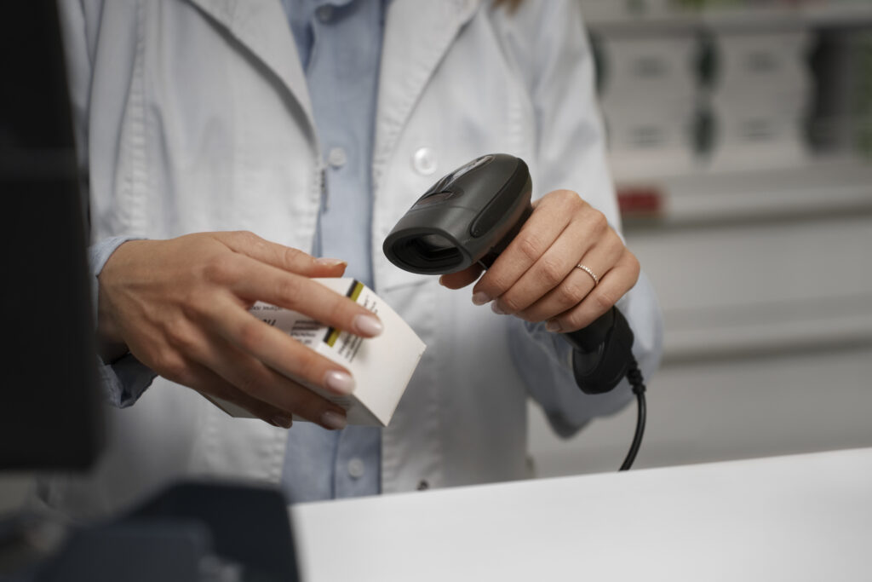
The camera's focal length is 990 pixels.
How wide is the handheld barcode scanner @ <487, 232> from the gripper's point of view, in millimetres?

The handheld barcode scanner @ <487, 232>: about 66 mm.

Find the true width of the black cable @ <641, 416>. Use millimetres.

The black cable @ <641, 416>: about 4 mm.

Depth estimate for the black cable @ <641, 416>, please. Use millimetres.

609 mm, roughly.

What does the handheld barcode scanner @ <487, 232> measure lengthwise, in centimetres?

Looks like 15 cm.

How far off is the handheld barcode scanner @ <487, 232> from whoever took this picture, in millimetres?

It's about 501 mm away.

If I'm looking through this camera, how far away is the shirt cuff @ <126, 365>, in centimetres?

Roughly 57 cm.

